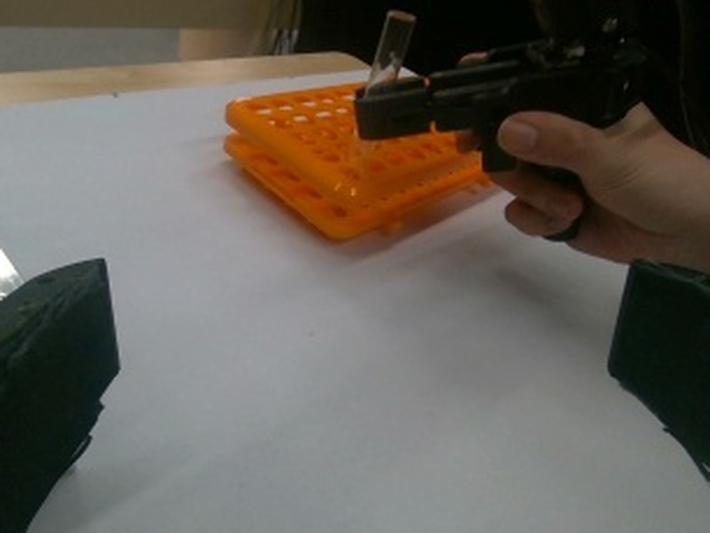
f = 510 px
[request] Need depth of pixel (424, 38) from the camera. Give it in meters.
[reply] 1.340
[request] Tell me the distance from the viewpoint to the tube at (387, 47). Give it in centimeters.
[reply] 27.2
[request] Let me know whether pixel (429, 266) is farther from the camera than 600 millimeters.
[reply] nope
